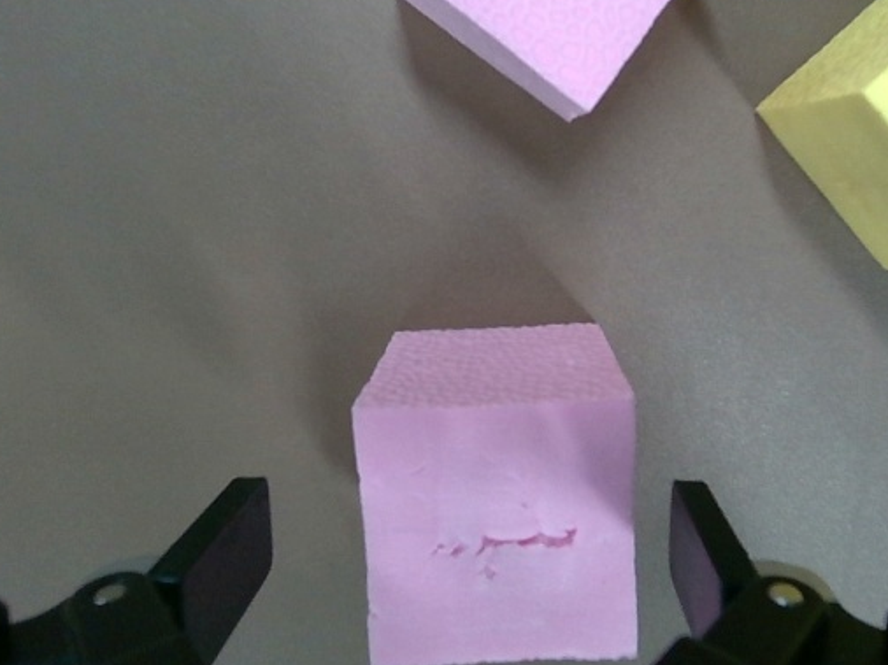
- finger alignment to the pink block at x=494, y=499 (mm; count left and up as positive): [-6, 13]
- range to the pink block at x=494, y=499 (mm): 145
